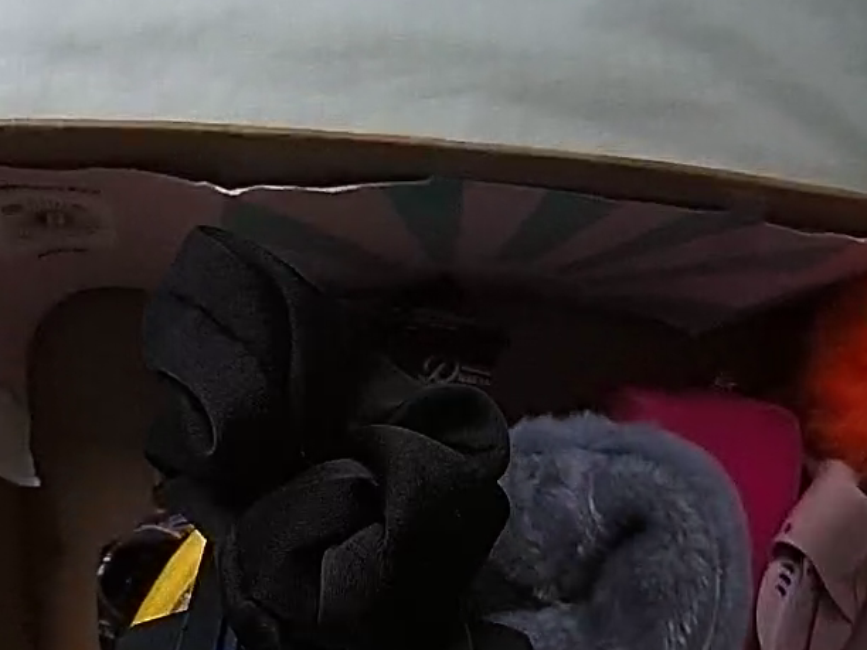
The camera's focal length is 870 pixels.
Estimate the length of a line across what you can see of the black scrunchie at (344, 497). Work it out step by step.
Real span ≈ 4.2 cm
Opposite edges: (148, 442), (461, 613)
Apparent span = √((461 - 148)² + (613 - 442)²) = 357 px
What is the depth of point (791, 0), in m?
0.287
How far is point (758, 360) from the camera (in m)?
0.259
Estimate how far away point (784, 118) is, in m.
0.279
